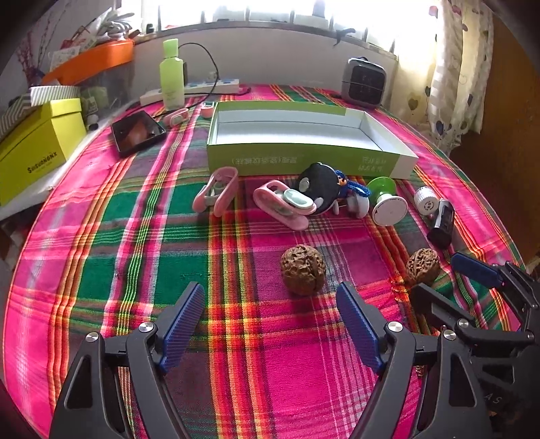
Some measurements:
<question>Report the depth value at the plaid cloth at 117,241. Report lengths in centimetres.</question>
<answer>It's about 13.7 cm away.</answer>
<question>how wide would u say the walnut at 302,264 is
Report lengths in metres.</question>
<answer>roughly 0.025 m</answer>
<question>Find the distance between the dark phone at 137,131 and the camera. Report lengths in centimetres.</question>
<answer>About 24.4 cm from the camera.</answer>
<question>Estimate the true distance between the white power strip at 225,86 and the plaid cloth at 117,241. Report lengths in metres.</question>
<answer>I'd say 0.432 m.</answer>
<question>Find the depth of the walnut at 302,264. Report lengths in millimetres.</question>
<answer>Roughly 112 mm from the viewpoint.</answer>
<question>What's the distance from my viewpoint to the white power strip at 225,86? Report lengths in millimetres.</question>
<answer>Around 395 mm.</answer>
